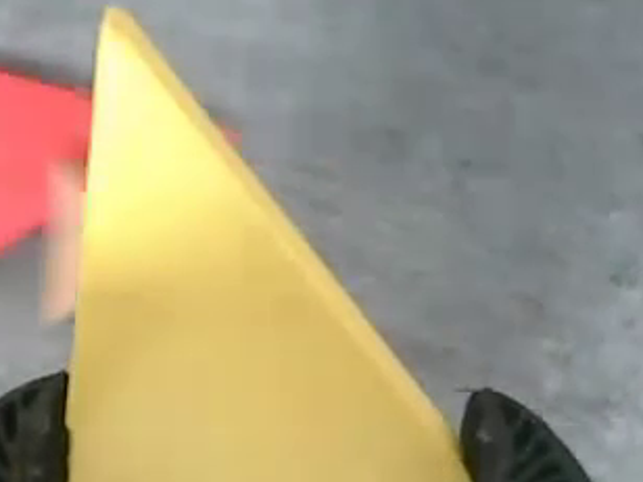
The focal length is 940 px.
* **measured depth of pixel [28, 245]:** 24.5 cm
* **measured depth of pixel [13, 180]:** 23.7 cm
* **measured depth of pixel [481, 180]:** 26.3 cm
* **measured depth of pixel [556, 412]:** 27.8 cm
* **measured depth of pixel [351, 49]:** 25.1 cm
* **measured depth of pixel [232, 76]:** 24.7 cm
